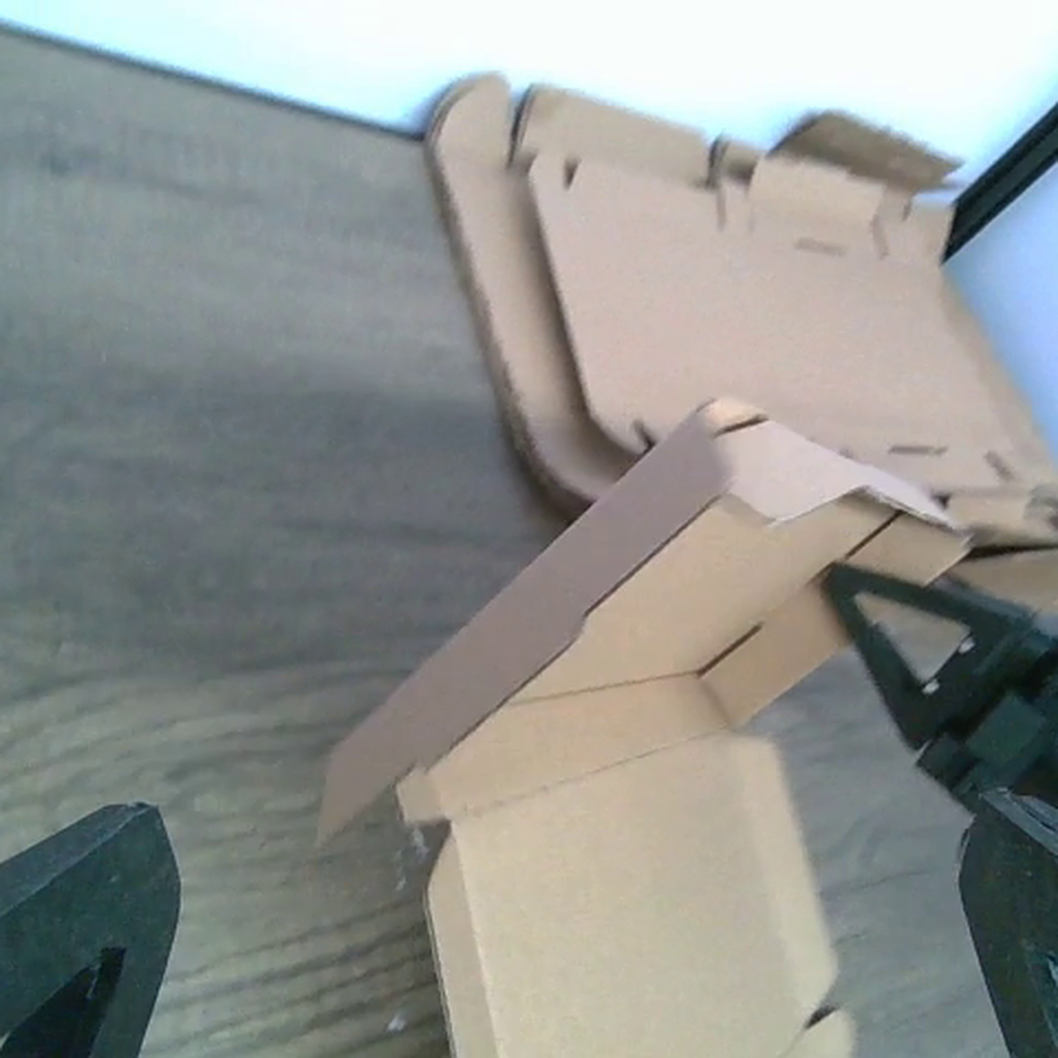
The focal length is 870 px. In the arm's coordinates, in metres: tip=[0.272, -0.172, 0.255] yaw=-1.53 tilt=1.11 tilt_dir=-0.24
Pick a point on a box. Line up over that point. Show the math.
Box: at (627, 909)
Going straight down, the gripper lands at: (204, 1035)
Gap right in the image ≈ 0.113 m
Gap up in the image ≈ 0.034 m
Image right, in the arm's axes = (cos(yaw), sin(yaw)) = (cos(-1.53), sin(-1.53)) = (0.041, -0.999)
Image up, in the arm's axes = (-sin(yaw), cos(yaw)) = (0.999, 0.041)
Move = gap right × image right + gap up × image up = 0.113 × (0.041, -0.999) + 0.034 × (0.999, 0.041) = (0.039, -0.111) m
New position = tip + move = (0.272, -0.172) + (0.039, -0.111) = (0.311, -0.283) m
Distance to move = √(0.039² + (-0.111)²) = 0.118 m
Already lined up (within 0.02 m)? 0.118 ≥ 0.02, so no
